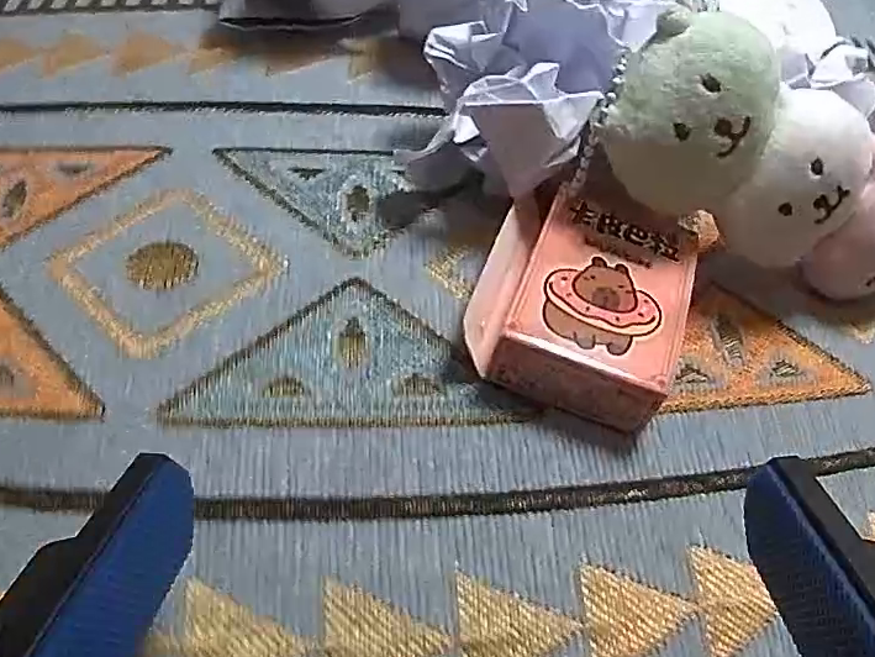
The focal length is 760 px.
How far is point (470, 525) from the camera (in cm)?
15.3
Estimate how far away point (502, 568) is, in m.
0.148
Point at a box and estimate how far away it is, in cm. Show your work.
Pixel: (576, 318)
Opposite edges: (489, 257), (683, 338)
Apparent span = √((683 - 489)² + (338 - 257)²) = 210 px
Physical span ≈ 4.9 cm
Depth = focal length · physical span / apparent span = 760 · 4.9 / 210 = 17.7 cm
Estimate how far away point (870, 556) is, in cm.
8.1
